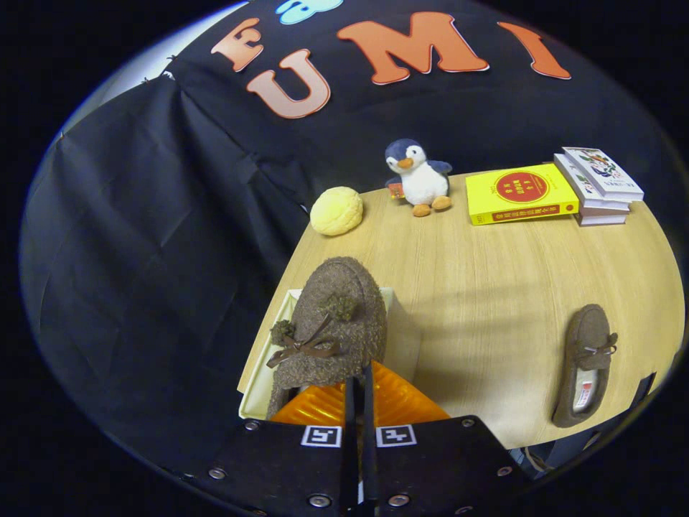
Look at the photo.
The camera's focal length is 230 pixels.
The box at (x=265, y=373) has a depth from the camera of 11.8 inches.
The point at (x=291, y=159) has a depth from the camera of 37.1 inches.
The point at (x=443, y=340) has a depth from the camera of 14.0 inches.
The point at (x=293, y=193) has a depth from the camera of 43.1 inches.
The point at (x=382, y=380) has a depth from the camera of 4.3 inches.
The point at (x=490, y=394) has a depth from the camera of 9.9 inches.
